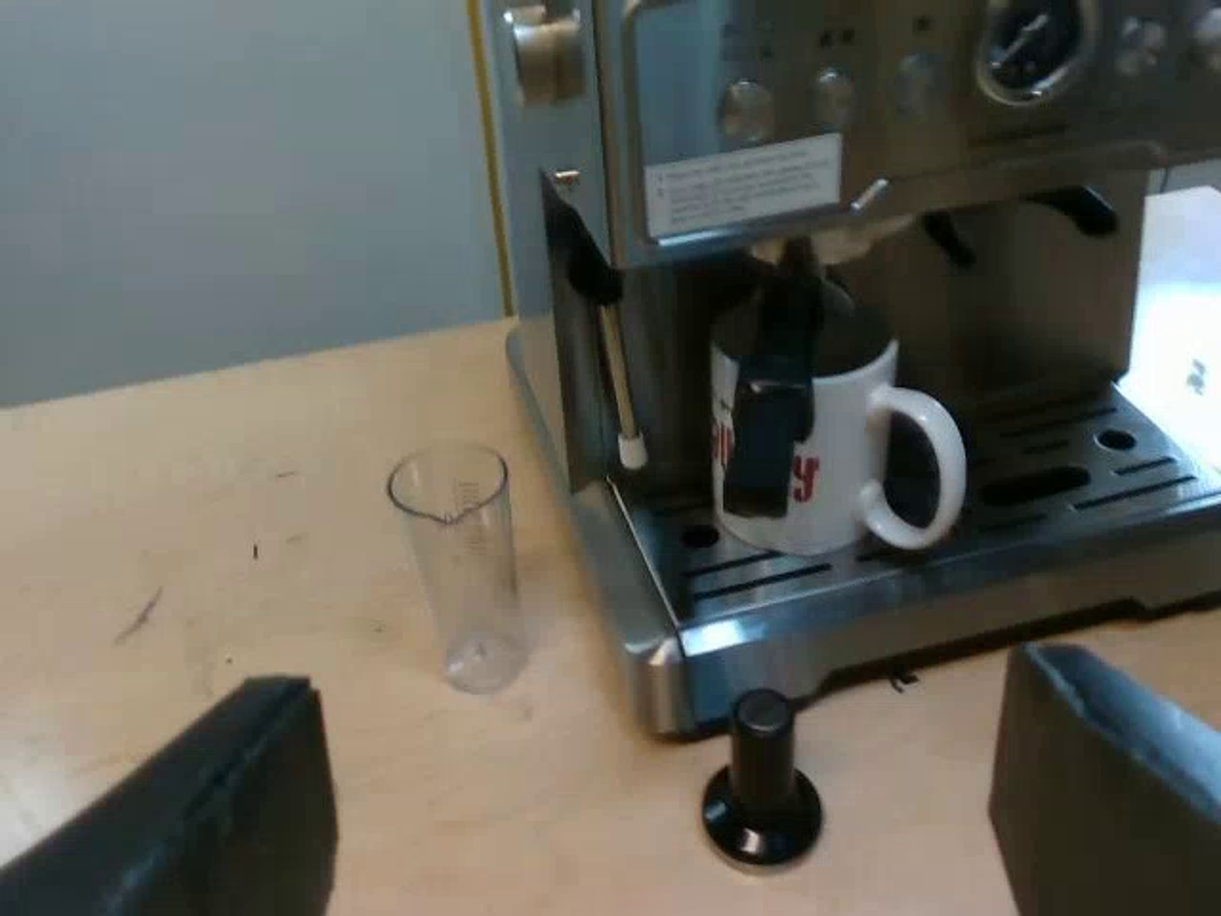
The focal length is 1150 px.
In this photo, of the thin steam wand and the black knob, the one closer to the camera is the black knob.
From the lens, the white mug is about 483 mm away.
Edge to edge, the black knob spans 39 mm.
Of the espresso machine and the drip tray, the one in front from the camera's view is the espresso machine.
